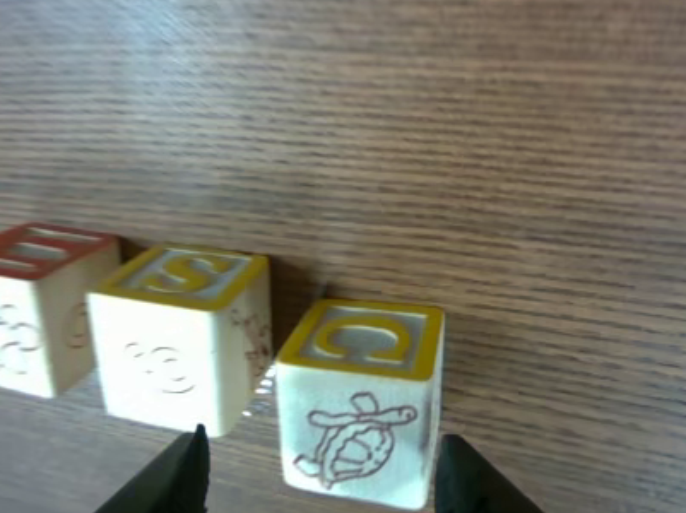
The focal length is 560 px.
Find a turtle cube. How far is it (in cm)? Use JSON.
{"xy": [361, 402], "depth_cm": 10.2}
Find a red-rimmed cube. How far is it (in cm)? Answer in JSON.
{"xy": [21, 308], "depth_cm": 11.8}
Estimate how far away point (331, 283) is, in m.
0.128
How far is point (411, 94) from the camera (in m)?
0.108
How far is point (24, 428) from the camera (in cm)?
18.1
